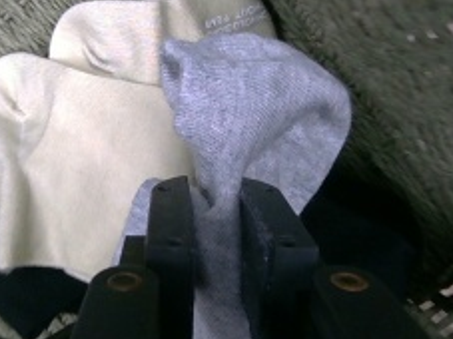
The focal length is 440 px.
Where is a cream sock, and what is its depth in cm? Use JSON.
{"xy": [70, 136], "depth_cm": 16.8}
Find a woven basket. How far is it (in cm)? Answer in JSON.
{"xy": [450, 30], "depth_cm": 10.4}
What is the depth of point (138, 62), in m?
0.163
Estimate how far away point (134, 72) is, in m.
0.164
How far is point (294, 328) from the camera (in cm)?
7.6
